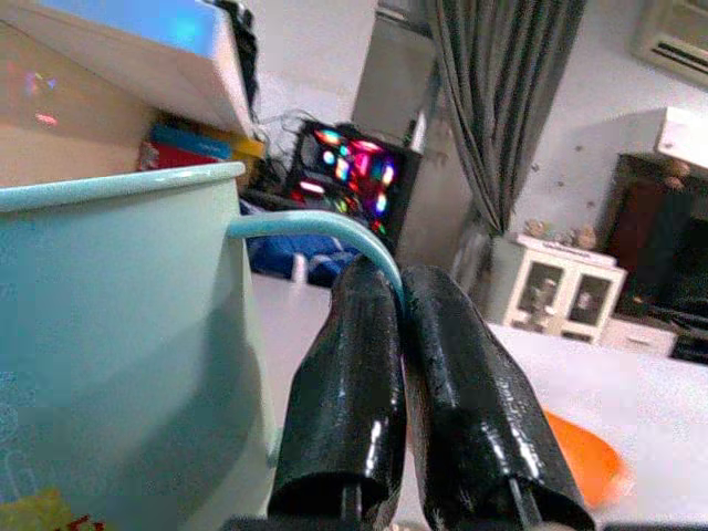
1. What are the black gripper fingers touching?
The pale teal container's handle
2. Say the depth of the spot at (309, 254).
889 mm
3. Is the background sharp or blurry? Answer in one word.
Blurry
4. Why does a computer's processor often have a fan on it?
The fan carries heat away so the processor doesn't overheat.
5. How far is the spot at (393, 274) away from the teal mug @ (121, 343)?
51 mm
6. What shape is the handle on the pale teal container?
A curved loop
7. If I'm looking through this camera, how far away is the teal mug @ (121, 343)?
79 mm
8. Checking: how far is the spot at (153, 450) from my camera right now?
85 mm
